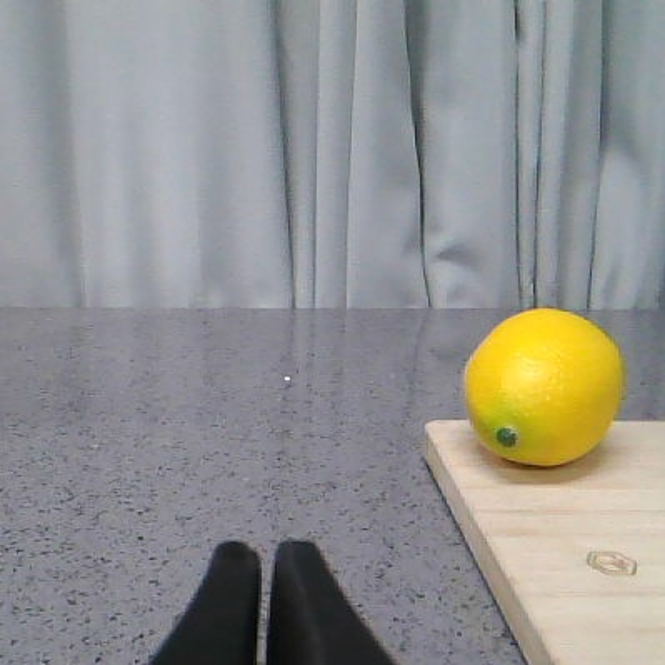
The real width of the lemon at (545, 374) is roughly 64 mm.
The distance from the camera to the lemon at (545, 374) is 344 mm.
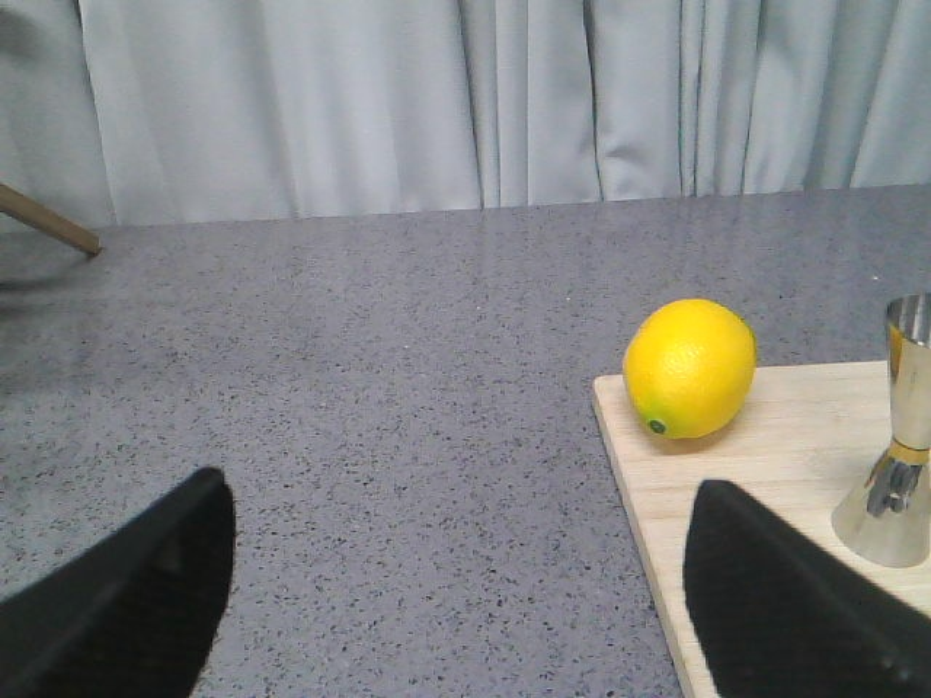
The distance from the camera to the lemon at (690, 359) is 368 mm.
